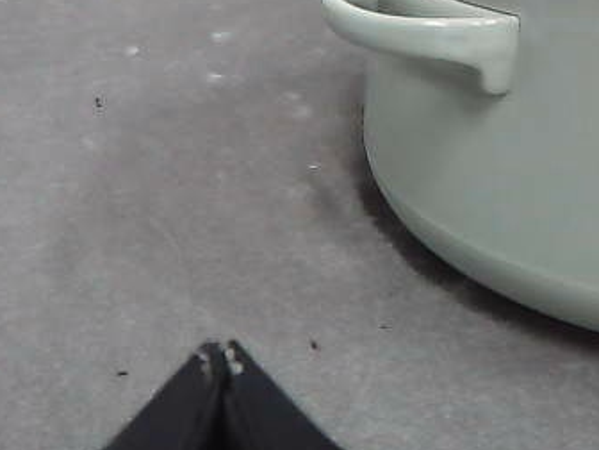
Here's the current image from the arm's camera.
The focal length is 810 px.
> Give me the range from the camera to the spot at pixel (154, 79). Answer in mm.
about 528 mm
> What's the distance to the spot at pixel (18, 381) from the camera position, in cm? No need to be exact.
about 30 cm
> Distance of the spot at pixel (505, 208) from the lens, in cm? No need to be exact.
about 28 cm
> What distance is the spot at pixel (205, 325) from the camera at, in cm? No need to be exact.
about 32 cm
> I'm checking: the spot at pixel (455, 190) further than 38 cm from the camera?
no
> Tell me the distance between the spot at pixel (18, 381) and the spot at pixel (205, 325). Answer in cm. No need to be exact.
about 7 cm
